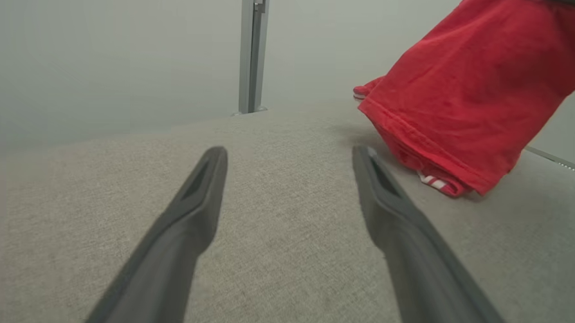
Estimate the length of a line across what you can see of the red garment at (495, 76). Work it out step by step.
Physical size ≈ 13.4 cm
Edge pixels: (442, 20), (543, 125)
Apparent size = √((543 - 442)² + (125 - 20)²) = 146 px
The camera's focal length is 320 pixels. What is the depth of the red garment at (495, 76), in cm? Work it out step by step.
Distance = focal length · physical size / apparent size = 320 · 13.4 / 146 = 29.4 cm
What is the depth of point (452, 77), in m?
0.294
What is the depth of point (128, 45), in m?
0.558
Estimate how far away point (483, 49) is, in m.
0.282
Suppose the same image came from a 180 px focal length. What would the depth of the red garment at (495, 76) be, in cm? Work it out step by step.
Distance = focal length · physical size / apparent size = 180 · 13.4 / 146 = 16.5 cm
